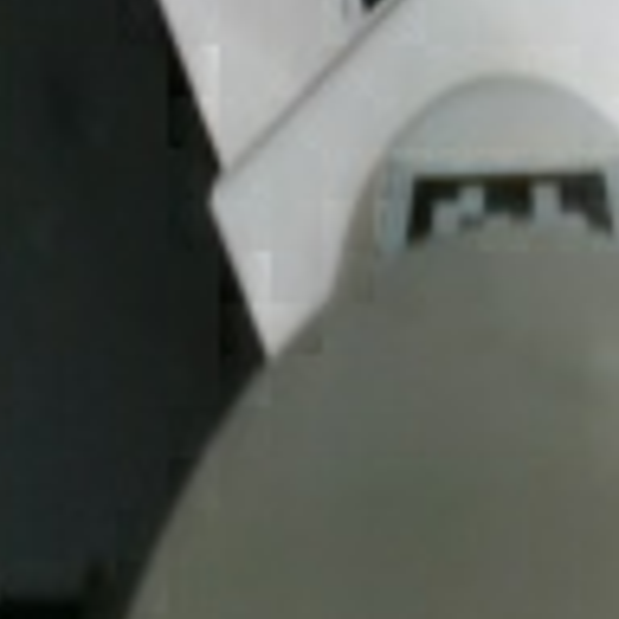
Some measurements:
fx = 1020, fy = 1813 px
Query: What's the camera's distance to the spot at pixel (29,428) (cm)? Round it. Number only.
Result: 21
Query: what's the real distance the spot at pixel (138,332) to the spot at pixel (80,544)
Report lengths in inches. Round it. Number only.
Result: 1
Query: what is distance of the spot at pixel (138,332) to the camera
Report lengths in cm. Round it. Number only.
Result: 20
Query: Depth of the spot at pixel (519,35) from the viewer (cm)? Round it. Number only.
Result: 12
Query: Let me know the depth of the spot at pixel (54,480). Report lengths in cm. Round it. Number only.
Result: 21
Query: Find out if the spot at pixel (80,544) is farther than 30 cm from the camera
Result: No
